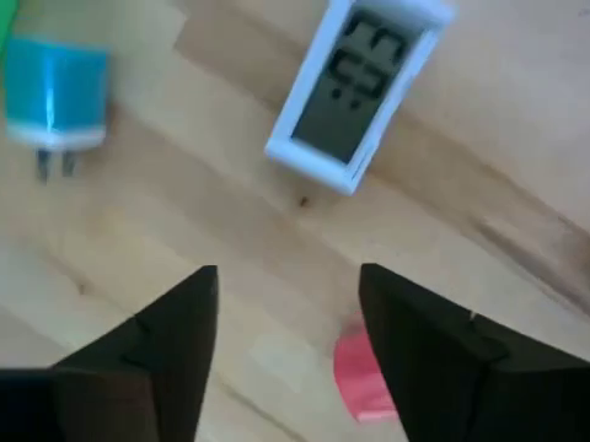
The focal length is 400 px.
- the spot at pixel 299,89–the teal plug at 54,104 distance: 8.2 cm
- the spot at pixel 299,89 or the spot at pixel 154,248 farther away: the spot at pixel 154,248
- the teal plug at 54,104 distance to camera: 12.8 cm
- distance camera to the spot at pixel 416,300: 8.4 cm
- depth reading for the spot at pixel 554,284: 15.3 cm
- point-to-point distance the spot at pixel 440,135–the spot at pixel 569,98: 3.9 cm
- distance camera to the spot at pixel 295,101: 13.2 cm
